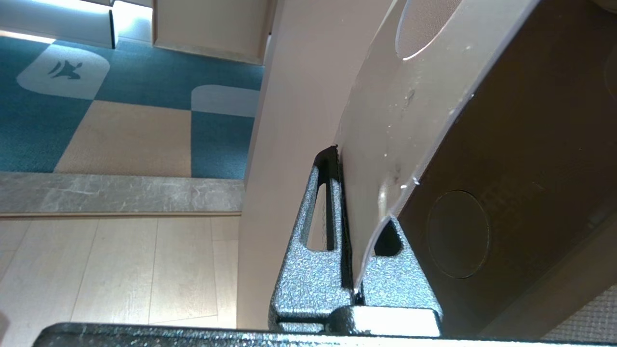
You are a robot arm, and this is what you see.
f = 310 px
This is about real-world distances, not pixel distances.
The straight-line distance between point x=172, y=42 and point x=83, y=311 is two hundred forty-nine centimetres.
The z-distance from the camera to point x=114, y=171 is one hundred forty centimetres.
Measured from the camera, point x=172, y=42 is two hundred seventy-four centimetres away.
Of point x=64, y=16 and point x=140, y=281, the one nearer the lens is point x=140, y=281.
